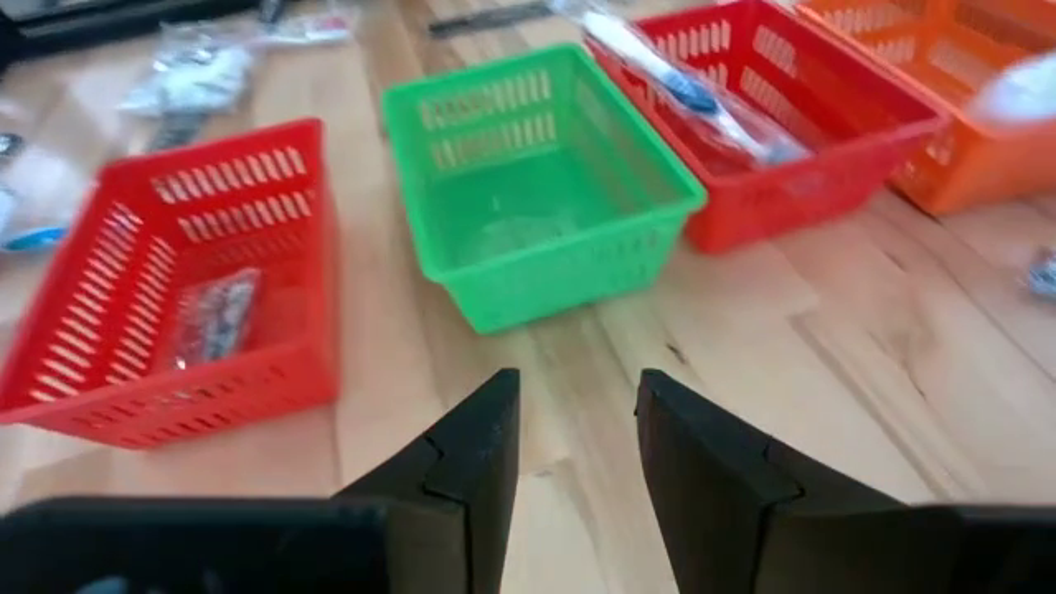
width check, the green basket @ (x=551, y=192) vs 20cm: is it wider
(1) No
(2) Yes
1

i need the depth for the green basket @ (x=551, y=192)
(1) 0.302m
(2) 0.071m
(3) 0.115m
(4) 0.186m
1

